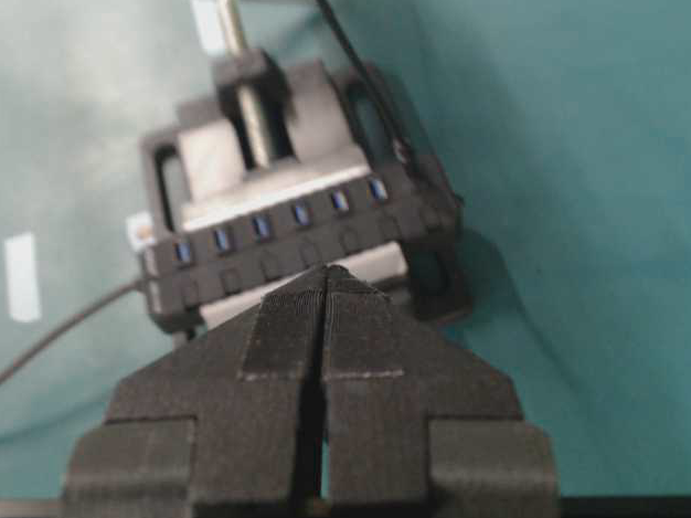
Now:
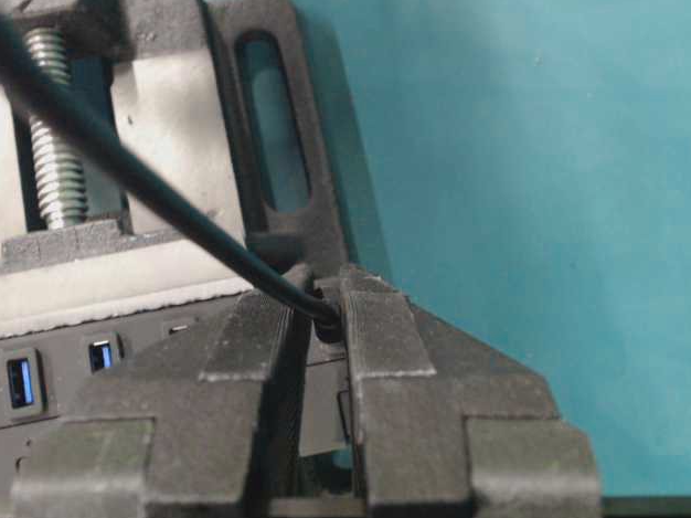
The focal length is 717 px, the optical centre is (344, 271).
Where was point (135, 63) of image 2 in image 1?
[293, 98]
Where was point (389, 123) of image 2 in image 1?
[438, 116]
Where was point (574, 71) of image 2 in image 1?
[545, 70]
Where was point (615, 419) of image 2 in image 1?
[603, 249]
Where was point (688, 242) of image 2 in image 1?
[632, 147]
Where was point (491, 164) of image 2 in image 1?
[502, 126]
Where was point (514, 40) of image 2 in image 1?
[506, 61]
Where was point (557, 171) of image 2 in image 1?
[543, 123]
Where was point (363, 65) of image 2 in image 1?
[419, 90]
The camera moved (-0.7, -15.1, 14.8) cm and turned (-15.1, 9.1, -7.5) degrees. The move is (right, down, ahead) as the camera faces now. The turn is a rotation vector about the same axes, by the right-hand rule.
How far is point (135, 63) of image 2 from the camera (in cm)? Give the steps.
In image 1: (293, 98)
Lens distortion: small
With the camera's turn undone = (293, 98) rotated by (15.1, -9.1, 7.5) degrees = (204, -142)
Disparity in y = -142 - 63 = -205 px
Pixels from centre = -142 - 271 = -413 px
Depth = (focal length * move down - pixels from centre * move ahead) / disparity = (717 * (-15.1) - (-413) * 14.8) / (-205) = (-10826.7 - (-6112.4)) / (-205) = -4714.3 / (-205) = 23.0 cm
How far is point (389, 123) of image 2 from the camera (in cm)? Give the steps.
In image 1: (438, 116)
Lens distortion: small
With the camera's turn undone = (438, 116) rotated by (15.1, -9.1, 7.5) degrees = (361, -88)
Disparity in y = -88 - 123 = -211 px
Pixels from centre = -88 - 271 = -359 px
Depth = (focal length * move down - pixels from centre * move ahead) / disparity = (717 * (-15.1) - (-359) * 14.8) / (-211) = (-10826.7 - (-5313.2)) / (-211) = -5513.5 / (-211) = 26.1 cm
